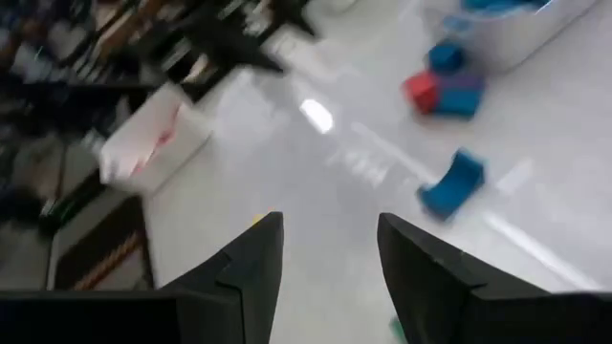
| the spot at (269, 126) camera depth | 0.530 meters |
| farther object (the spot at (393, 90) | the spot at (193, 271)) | the spot at (393, 90) |
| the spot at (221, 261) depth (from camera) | 0.069 meters |
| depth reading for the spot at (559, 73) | 0.325 meters |
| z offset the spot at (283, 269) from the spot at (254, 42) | 0.113 meters |
